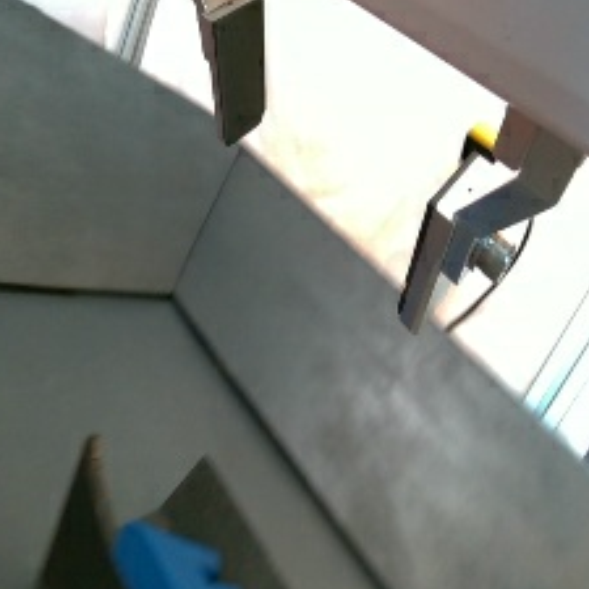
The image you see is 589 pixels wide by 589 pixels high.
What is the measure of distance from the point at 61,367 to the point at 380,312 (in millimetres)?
323

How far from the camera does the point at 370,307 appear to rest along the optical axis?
47.7cm

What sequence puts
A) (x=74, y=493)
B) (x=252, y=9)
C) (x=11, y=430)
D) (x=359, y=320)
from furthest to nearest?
(x=359, y=320) > (x=11, y=430) > (x=74, y=493) > (x=252, y=9)

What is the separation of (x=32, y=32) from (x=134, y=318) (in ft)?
0.749

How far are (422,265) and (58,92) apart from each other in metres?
0.421

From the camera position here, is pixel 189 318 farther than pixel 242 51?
Yes

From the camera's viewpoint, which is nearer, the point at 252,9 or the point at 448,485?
the point at 252,9

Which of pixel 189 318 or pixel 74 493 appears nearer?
pixel 74 493

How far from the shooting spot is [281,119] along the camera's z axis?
687 mm

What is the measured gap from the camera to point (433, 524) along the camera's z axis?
1.201 feet

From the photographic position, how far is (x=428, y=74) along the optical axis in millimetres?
590

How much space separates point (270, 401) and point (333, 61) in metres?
0.436

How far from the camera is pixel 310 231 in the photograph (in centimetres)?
53.6

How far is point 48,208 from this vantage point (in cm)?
38.3

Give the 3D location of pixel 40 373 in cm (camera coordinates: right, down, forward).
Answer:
(-19.6, 4.6, 31.5)

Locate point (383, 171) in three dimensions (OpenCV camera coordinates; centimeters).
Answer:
(13.3, -13.8, 61.1)

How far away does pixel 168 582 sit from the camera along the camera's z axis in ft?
0.548

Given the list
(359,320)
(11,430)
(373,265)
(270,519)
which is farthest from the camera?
(373,265)

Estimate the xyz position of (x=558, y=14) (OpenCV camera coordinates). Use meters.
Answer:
(0.038, -0.030, 0.058)

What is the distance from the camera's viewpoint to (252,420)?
424 millimetres

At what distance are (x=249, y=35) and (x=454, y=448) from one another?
357 millimetres

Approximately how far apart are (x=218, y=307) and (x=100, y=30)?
2.333 feet

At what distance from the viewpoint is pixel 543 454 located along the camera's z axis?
1.283 ft
